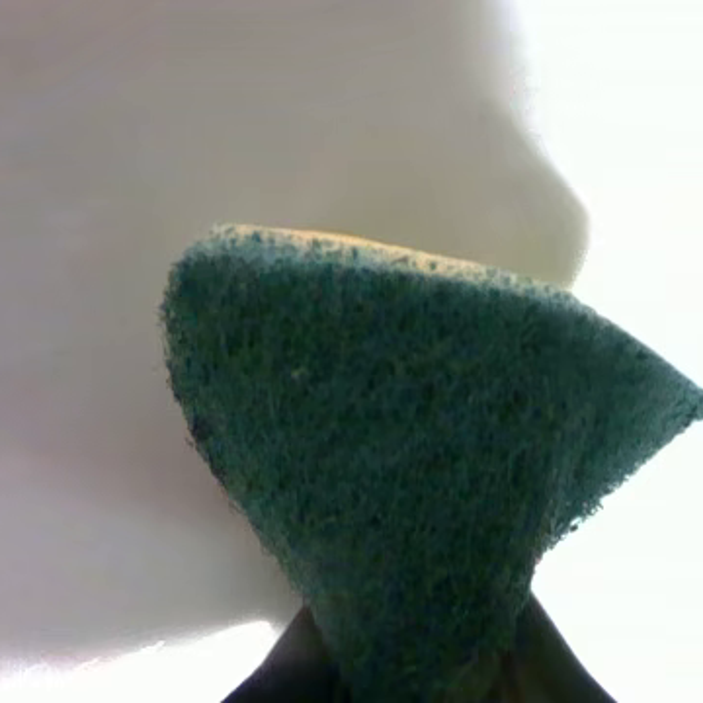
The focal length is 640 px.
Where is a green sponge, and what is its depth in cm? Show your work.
Pixel: (416, 469)
Edges: (183, 258), (541, 555)
Span in the image = sqrt((541 - 183)**2 + (555 - 258)**2) = 465 px
Physical span ~ 4.8 cm
Distance from the camera = focal length * physical span / span in the image = 640 * 4.8 / 465 = 6.6 cm
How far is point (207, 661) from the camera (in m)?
0.09
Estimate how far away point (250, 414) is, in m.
0.07
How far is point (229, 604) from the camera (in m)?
0.09
